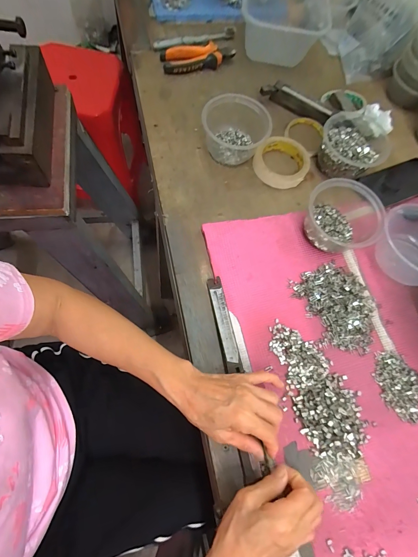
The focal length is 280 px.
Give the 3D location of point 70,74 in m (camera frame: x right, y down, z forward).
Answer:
(-0.409, -0.595, 0.860)

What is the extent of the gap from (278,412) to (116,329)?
0.730 feet

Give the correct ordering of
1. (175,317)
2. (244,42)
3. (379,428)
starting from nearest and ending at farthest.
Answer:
(379,428)
(244,42)
(175,317)

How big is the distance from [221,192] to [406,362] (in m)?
0.39

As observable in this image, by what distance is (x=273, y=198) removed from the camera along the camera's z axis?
520 millimetres

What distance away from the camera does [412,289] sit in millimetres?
473

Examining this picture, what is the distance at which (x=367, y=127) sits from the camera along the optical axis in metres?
0.56

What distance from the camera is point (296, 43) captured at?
1.934 feet

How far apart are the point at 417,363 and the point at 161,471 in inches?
17.84

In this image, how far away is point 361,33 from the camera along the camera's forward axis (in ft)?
2.13

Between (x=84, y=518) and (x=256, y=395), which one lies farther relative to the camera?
(x=84, y=518)

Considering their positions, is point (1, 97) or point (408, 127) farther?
point (408, 127)

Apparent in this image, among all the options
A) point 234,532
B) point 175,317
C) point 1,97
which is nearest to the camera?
point 234,532

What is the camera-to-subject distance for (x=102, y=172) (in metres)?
0.80

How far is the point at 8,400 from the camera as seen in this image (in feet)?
0.86

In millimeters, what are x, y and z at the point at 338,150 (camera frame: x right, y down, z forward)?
(216, -212, 513)

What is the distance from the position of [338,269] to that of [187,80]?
46.3 cm

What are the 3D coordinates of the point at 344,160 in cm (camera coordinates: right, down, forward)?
(22.4, -19.4, 50.9)

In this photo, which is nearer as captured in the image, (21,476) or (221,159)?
(21,476)

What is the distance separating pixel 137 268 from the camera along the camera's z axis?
3.214ft

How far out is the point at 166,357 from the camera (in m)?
0.34

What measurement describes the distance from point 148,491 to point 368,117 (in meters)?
0.80

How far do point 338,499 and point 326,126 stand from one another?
56.1 cm
